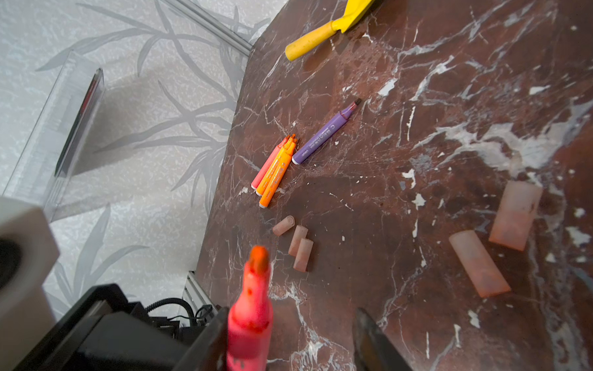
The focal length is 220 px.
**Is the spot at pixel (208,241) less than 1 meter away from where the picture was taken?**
yes

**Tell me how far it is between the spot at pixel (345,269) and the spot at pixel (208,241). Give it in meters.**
approximately 0.471 meters

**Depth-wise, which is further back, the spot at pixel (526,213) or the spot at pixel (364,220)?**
the spot at pixel (364,220)

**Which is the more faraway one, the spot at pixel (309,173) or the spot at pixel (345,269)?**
the spot at pixel (309,173)

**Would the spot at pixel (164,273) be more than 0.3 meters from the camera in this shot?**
yes

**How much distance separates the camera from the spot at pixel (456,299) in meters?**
approximately 0.152 meters

